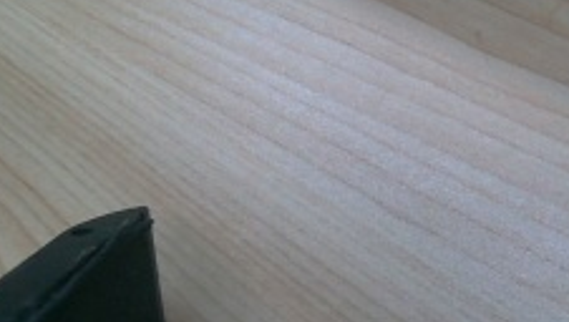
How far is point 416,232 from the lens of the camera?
101 mm

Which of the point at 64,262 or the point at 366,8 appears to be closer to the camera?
the point at 64,262

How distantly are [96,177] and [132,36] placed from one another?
3.6 centimetres

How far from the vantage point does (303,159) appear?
0.368 ft

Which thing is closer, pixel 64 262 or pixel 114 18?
pixel 64 262

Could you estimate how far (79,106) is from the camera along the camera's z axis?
0.415ft

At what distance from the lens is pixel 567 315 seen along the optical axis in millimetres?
89

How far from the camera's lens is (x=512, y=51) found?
4.64 inches

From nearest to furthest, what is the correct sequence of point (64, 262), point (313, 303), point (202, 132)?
1. point (64, 262)
2. point (313, 303)
3. point (202, 132)

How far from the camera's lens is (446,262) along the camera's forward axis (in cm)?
9.7

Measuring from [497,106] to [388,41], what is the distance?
0.095ft

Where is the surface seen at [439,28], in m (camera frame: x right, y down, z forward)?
(0.036, -0.031, 0.124)

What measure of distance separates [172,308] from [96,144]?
0.04 m

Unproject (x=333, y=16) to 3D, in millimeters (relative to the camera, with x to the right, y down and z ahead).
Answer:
(12, -34, 130)

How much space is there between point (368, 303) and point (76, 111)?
0.07 m

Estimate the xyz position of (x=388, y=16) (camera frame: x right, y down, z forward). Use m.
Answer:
(0.025, -0.034, 0.128)

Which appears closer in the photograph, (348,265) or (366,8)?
(348,265)

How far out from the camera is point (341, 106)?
117 millimetres

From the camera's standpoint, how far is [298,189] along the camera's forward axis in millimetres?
109

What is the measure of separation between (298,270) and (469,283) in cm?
3.1

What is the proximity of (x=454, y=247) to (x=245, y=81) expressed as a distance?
0.06 meters

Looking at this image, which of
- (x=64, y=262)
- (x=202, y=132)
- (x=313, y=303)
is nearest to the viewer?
(x=64, y=262)

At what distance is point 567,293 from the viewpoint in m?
0.09
